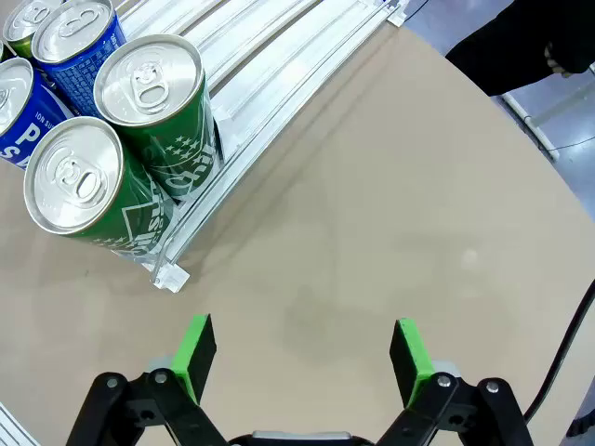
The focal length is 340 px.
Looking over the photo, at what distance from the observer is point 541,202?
320mm

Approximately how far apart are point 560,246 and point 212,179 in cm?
39.6

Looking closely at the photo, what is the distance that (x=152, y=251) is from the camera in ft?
0.731

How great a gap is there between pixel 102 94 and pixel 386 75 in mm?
275

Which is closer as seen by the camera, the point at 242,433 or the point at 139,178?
the point at 139,178

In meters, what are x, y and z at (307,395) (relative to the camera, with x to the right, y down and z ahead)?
(0.010, 0.135, 0.253)

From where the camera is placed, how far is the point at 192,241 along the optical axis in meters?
0.256

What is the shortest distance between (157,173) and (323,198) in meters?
0.142

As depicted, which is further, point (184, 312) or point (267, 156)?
point (267, 156)

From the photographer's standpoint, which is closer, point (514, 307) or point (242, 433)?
point (242, 433)

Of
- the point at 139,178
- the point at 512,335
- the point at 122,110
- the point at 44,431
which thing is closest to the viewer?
the point at 122,110

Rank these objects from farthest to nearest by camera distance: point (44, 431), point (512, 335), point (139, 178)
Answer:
1. point (512, 335)
2. point (44, 431)
3. point (139, 178)

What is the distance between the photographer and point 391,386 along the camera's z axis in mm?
264

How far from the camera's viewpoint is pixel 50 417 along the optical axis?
0.214 m

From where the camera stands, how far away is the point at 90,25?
12.7cm

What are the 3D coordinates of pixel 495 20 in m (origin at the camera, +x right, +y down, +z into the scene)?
(0.556, -0.584, 0.672)

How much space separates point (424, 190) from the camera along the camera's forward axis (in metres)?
0.294

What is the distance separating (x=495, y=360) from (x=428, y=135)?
24.1cm

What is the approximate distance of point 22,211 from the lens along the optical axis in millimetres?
237

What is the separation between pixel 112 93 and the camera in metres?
0.123

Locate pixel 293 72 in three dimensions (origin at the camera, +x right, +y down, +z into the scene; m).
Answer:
(-0.002, -0.148, 0.287)

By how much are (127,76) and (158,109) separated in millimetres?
25

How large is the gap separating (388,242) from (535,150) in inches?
9.80
